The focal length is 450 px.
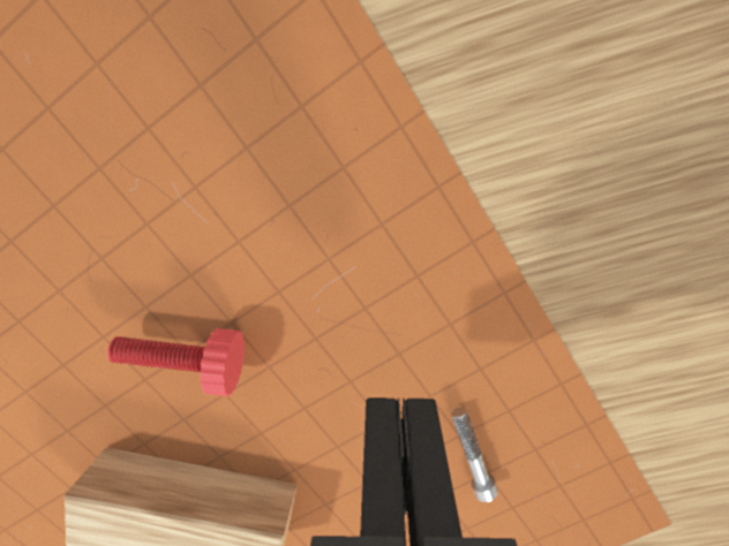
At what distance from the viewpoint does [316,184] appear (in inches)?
7.42

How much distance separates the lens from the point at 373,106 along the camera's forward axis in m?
0.178

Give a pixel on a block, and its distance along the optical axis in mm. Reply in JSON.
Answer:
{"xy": [179, 517], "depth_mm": 208}

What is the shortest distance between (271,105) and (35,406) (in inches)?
7.61

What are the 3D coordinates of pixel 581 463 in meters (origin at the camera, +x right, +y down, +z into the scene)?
(0.111, 0.098, 0.226)

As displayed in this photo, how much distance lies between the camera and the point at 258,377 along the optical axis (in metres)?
0.220

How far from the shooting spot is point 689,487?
228 millimetres

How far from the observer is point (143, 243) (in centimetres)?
20.1

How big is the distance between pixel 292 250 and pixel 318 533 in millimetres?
165

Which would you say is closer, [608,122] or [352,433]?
[608,122]

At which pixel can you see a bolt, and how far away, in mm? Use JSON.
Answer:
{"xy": [185, 357], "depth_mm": 197}

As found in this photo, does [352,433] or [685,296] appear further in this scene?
[352,433]

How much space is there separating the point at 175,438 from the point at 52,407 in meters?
0.063

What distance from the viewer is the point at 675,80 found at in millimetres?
169

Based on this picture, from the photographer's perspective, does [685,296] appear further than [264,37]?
Yes

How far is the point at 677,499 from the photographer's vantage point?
23.0cm

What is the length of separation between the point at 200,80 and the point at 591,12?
14.7 centimetres

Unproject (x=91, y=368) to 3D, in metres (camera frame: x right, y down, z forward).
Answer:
(-0.133, 0.047, 0.223)

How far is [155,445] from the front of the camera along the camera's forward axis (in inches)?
9.32
